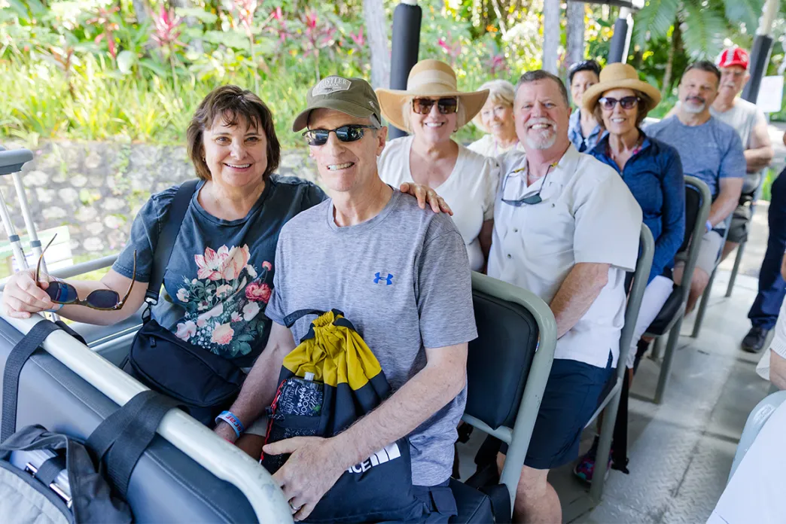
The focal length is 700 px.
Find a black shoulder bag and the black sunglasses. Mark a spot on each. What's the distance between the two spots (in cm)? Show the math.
Black shoulder bag: pixel (172, 352), depth ~ 168.9 cm
Black sunglasses: pixel (92, 299), depth ~ 165.9 cm
Difference across the image ~ 22.3 cm
Depth difference = 168.9 - 165.9 = 3.0 cm
Distance = sqrt(difference across the image**2 + depth difference**2) = sqrt(22.3**2 + 3.0**2) = 22.5 cm
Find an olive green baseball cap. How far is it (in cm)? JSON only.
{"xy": [341, 100], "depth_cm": 148.1}
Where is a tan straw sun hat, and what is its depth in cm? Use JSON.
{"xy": [430, 88], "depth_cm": 214.5}
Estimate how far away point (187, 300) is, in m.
1.749
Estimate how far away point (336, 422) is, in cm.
139.5
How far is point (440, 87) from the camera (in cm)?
215.5
